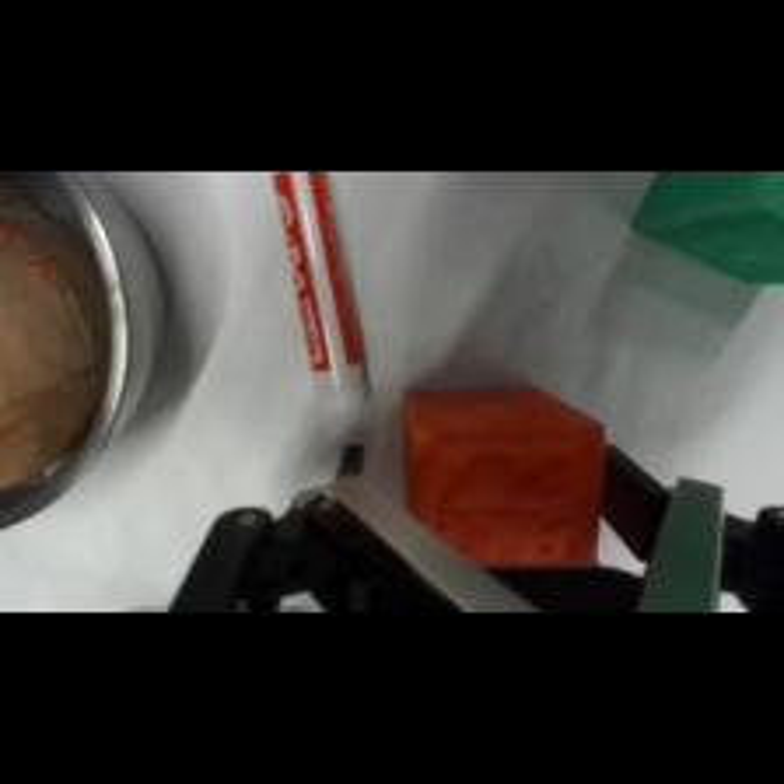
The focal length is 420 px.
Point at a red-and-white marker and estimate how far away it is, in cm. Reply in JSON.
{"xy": [334, 341], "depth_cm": 14.7}
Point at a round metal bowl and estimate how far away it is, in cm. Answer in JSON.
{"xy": [134, 299], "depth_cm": 12.1}
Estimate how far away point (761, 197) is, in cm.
10.8
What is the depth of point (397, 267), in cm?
15.7
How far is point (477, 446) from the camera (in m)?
0.122
